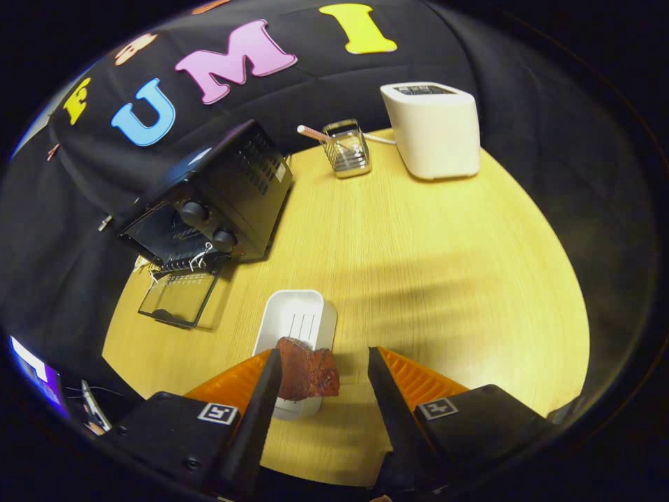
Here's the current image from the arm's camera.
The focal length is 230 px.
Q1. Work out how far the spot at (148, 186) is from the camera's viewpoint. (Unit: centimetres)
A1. 71.5 centimetres

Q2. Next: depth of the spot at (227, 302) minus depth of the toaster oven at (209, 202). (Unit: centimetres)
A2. 8.5 centimetres

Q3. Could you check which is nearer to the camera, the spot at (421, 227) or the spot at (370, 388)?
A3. the spot at (370, 388)

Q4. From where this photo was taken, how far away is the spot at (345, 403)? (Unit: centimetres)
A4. 17.9 centimetres

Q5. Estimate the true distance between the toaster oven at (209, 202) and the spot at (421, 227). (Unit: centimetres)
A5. 27.7 centimetres

